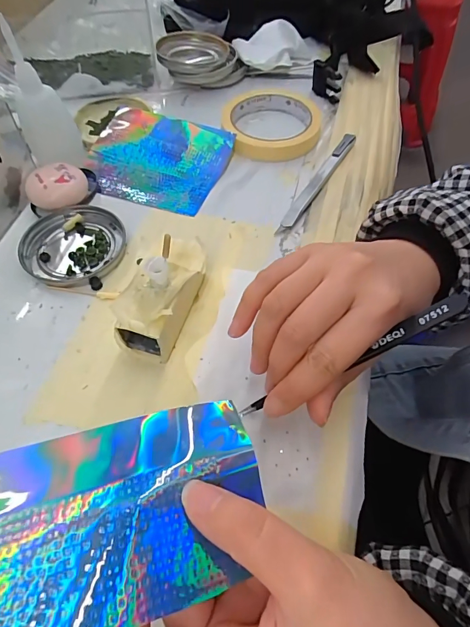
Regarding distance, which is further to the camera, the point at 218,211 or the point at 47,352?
the point at 218,211

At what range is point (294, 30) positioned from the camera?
1.558 ft

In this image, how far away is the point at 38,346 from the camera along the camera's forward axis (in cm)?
26.1

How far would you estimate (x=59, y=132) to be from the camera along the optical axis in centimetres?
34.8

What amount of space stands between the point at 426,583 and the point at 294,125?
0.41m

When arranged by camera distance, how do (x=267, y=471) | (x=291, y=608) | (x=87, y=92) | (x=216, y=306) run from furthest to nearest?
(x=87, y=92) > (x=216, y=306) > (x=267, y=471) > (x=291, y=608)

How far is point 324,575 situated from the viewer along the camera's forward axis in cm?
12.6

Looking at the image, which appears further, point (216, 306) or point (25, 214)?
point (25, 214)

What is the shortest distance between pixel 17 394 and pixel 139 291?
10.1 centimetres

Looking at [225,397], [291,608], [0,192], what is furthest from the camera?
[0,192]

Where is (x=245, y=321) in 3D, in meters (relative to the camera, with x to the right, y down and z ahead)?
(0.006, 0.006, 0.221)

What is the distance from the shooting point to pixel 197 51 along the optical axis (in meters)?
0.46

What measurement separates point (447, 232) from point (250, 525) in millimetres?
206

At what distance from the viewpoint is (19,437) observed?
224mm

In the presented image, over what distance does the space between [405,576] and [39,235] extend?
13.38 inches

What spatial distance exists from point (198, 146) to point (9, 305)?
0.715ft

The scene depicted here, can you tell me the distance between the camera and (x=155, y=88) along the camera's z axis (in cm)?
44.1

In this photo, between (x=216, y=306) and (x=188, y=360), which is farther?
(x=216, y=306)

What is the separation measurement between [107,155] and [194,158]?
8.1 centimetres

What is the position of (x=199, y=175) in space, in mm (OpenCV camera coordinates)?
(-33, -125, 359)

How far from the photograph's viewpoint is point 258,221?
32.7cm

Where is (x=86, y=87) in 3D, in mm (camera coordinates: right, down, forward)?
(-161, -243, 431)

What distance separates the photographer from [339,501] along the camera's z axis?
20.5 centimetres
